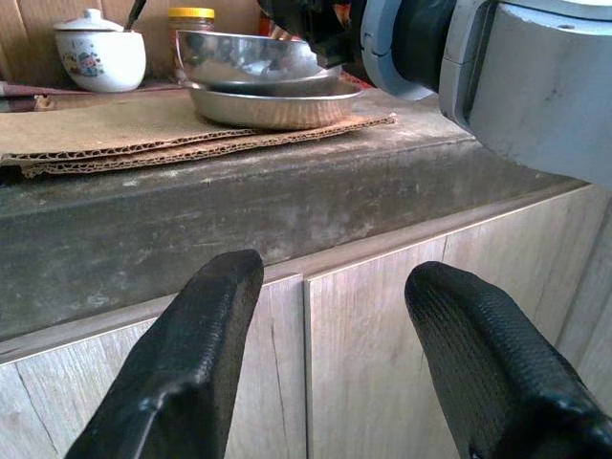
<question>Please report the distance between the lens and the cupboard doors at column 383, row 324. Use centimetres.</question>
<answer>around 38.0 cm</answer>
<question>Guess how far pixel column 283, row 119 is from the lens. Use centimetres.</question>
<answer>around 30.4 cm</answer>
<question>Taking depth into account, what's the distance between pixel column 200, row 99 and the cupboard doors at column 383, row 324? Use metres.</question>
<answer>around 0.264 m</answer>
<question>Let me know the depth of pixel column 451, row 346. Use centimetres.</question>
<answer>around 7.7 cm</answer>
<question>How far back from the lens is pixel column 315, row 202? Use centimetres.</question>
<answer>around 28.5 cm</answer>
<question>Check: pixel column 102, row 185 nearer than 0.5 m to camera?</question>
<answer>yep</answer>
